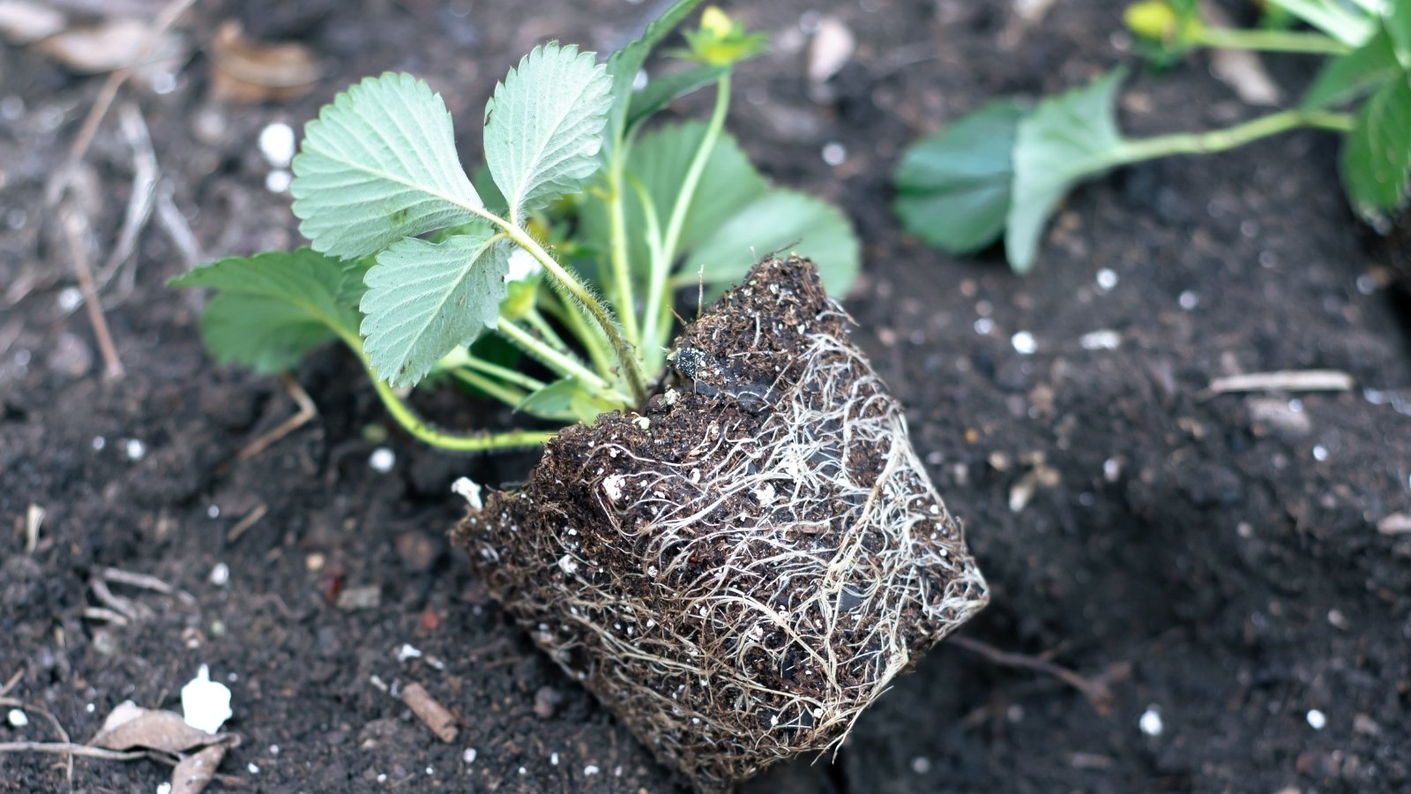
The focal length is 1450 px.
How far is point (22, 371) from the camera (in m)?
0.313
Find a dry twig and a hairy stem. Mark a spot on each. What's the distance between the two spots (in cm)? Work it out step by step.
Dry twig: at (91, 294), depth ≈ 32.7 cm
Hairy stem: at (679, 223), depth ≈ 28.8 cm
Difference in the image plane ≈ 13.4 cm
Depth difference = 32.7 - 28.8 = 3.9 cm
Total distance = sqrt(difference in the image plane^2 + depth difference^2) = sqrt(13.4^2 + 3.9^2) = 14.0 cm
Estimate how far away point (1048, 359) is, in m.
0.327
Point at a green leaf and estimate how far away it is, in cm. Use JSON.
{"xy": [1058, 159], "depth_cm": 33.5}
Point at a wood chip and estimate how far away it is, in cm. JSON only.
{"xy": [1284, 382], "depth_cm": 32.5}
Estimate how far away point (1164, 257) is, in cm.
34.7
